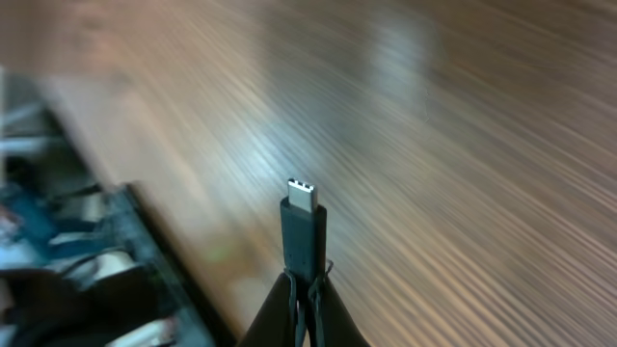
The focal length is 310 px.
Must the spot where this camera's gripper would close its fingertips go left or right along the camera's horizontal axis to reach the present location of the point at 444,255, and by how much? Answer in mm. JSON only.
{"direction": "right", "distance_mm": 82}

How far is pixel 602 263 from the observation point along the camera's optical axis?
0.141 metres

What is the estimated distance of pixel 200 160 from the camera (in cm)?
32.3

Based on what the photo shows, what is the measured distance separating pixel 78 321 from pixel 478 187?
31.0 cm

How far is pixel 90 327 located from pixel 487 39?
35.5 centimetres

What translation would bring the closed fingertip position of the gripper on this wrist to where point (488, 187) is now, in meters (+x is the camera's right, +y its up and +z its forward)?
(0.097, 0.027, 0.071)

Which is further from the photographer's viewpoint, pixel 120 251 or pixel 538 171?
pixel 120 251

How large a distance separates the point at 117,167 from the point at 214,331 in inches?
11.16

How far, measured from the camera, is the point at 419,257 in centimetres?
19.2

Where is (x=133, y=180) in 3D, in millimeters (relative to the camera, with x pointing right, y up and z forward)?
(-234, -11, 423)

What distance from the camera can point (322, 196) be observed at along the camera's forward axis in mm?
232

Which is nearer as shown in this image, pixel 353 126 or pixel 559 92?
pixel 559 92

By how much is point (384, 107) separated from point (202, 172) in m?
0.203

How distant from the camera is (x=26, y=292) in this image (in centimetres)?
24.3

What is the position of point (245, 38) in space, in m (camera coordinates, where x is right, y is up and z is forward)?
(-0.051, 0.113, 0.262)

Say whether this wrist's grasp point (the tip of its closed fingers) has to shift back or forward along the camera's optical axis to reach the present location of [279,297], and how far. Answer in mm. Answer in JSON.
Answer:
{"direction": "back", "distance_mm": 20}

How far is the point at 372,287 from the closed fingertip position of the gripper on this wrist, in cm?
13.6

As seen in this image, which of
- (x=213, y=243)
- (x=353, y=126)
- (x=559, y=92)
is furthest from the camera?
(x=213, y=243)

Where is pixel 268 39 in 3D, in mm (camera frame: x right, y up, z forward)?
(-29, 106, 247)

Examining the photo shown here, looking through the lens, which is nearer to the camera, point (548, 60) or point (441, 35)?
point (548, 60)

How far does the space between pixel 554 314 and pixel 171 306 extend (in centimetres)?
31.5

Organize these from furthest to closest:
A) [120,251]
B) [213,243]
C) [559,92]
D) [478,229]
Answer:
[120,251] → [213,243] → [478,229] → [559,92]

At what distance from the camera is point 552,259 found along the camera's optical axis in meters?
0.152

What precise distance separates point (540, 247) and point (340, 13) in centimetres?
17.8

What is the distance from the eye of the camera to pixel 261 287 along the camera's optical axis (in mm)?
286

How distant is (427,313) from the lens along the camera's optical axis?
193mm

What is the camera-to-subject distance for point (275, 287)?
8.0cm
